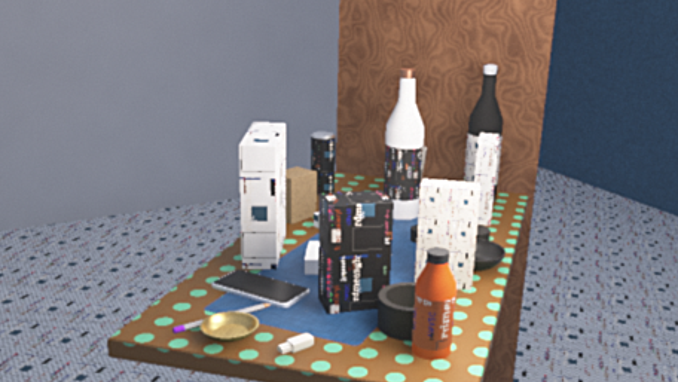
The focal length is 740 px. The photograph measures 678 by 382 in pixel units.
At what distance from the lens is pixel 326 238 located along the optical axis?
1086mm

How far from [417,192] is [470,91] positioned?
0.408 m

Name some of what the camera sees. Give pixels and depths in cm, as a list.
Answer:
- phone (260, 289): 117.6 cm
- bottle (434, 306): 96.1 cm
- box (262, 195): 123.0 cm

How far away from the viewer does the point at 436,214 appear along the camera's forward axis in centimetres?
117.0

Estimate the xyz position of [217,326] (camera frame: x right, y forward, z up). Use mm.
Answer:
(-167, 1066, -190)

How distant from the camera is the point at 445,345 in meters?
0.983

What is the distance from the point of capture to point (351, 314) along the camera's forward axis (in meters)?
1.113

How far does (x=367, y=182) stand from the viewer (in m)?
1.770

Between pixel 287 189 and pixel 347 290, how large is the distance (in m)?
0.404

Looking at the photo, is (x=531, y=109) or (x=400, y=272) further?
(x=531, y=109)

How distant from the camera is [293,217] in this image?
1.481 m

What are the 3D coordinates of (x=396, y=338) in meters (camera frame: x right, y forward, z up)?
(0.080, 1.039, -0.207)

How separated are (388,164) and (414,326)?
1.842 ft

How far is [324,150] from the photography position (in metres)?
1.626

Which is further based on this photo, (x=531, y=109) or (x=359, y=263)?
(x=531, y=109)

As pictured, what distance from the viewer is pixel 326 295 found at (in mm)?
1107

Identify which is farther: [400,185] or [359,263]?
[400,185]

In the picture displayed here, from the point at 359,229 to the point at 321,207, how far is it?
66mm
